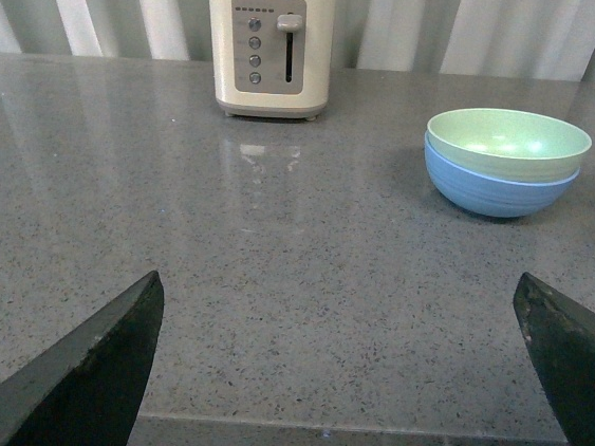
How far ahead of your fingertips is the blue bowl @ (478, 192), counting only the way the gripper faces? Use a full sentence.
The gripper's remaining advance to be level with the blue bowl @ (478, 192) is 228 millimetres.

Could you work out how far sideways the hand has to go to line up with the blue bowl @ (478, 192)? Use a full sentence.
For the fingers to line up with the blue bowl @ (478, 192), the hand should shift 143 millimetres right.

